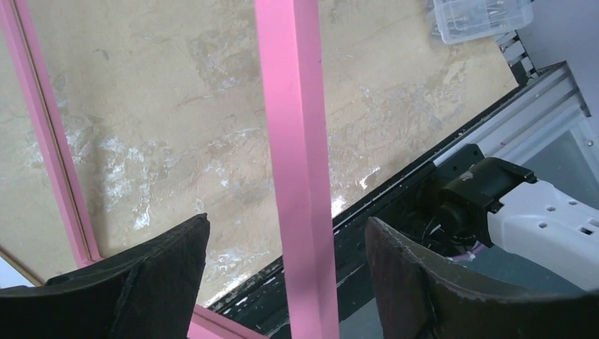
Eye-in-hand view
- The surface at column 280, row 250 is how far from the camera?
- Roughly 410 millimeters from the viewpoint.
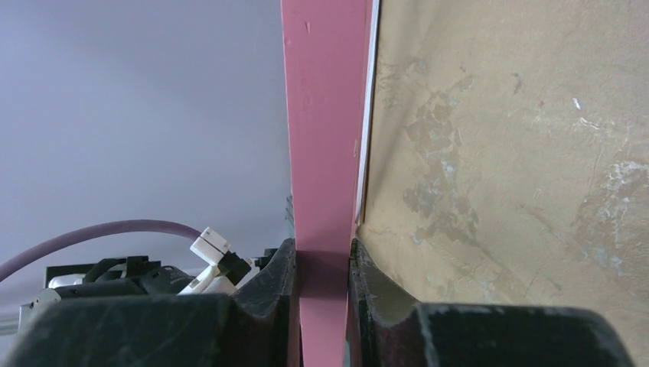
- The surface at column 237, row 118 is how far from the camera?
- Roughly 824 millimeters from the viewpoint.
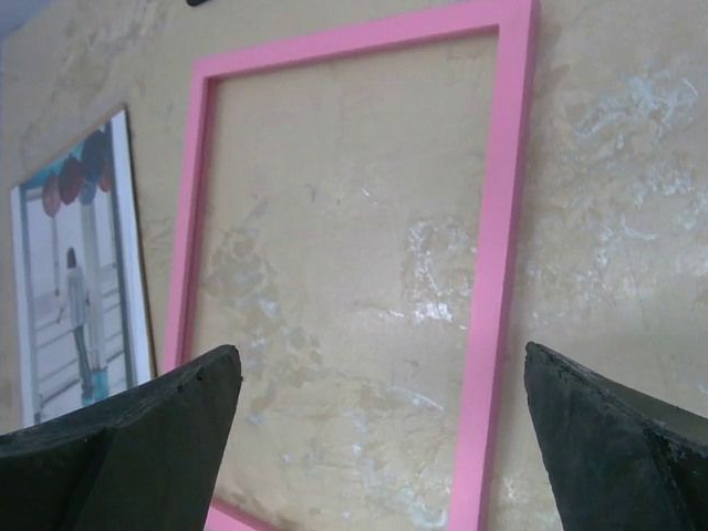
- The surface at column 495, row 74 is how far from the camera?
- Roughly 309 millimeters from the viewpoint.
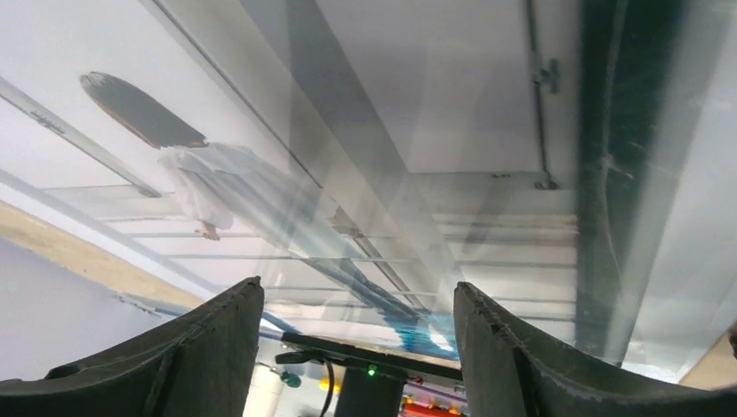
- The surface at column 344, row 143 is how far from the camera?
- Roughly 104 millimeters from the viewpoint.
